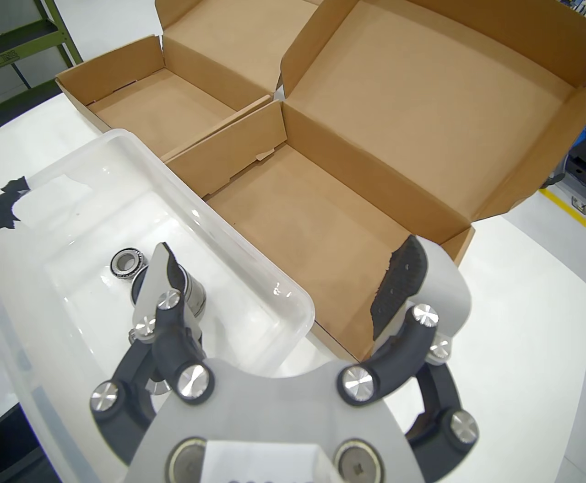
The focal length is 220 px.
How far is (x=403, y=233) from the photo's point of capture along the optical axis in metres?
0.311

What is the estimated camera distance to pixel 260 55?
1.173 ft

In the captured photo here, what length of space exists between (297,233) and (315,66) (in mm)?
242

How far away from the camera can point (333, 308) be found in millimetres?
257

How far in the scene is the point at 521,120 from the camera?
0.227m

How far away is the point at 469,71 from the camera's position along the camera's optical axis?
24.3 cm

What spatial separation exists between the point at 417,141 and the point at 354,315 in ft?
0.745

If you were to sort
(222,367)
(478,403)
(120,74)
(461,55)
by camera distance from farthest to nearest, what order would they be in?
1. (120,74)
2. (461,55)
3. (478,403)
4. (222,367)

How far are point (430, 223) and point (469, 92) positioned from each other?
16.3 centimetres

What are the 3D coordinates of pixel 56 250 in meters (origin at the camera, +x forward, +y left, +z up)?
(0.263, 0.302, -0.025)

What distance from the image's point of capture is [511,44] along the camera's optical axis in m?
0.222

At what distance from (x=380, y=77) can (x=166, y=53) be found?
0.434 meters

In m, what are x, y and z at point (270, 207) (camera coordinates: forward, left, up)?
(0.315, 0.027, 0.034)

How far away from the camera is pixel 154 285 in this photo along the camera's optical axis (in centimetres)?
9.0

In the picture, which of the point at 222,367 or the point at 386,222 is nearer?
the point at 222,367

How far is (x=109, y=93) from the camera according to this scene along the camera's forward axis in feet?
1.320

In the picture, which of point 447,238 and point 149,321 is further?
point 447,238

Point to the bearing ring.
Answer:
(123, 264)
